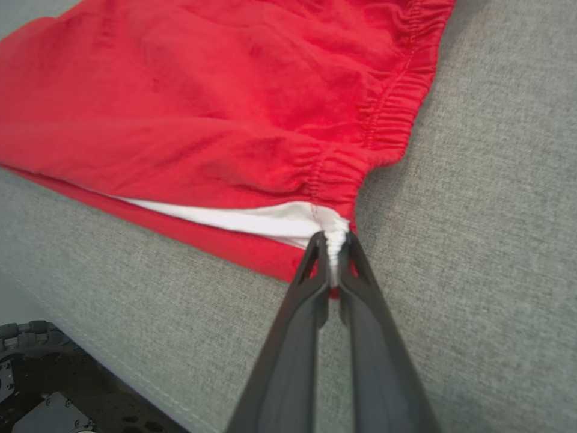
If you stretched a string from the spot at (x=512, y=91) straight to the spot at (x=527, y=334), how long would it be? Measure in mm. about 91 mm
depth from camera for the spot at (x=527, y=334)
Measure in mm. about 84 mm
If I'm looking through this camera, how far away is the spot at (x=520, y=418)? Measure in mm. about 81 mm
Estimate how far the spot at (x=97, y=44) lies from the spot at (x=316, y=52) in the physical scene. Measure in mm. about 144 mm
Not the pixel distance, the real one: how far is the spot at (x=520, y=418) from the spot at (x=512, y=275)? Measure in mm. about 43 mm
